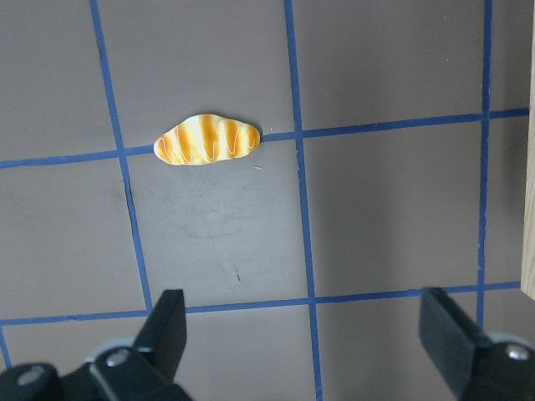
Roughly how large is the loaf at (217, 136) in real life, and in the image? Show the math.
True size ~ 13.6 cm
Edges: (154, 147), (258, 130)
Size in pixels = sqrt((258 - 154)**2 + (147 - 130)**2) = 105 px
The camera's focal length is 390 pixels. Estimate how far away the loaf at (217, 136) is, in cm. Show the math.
Distance from the camera = focal length * true size / size in pixels = 390 * 13.6 / 105 = 50.5 cm
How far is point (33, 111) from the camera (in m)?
0.52
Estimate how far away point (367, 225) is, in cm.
53.7
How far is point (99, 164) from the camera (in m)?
0.53
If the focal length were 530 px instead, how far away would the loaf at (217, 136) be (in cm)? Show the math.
Distance from the camera = focal length * true size / size in pixels = 530 * 13.6 / 105 = 68.6 cm
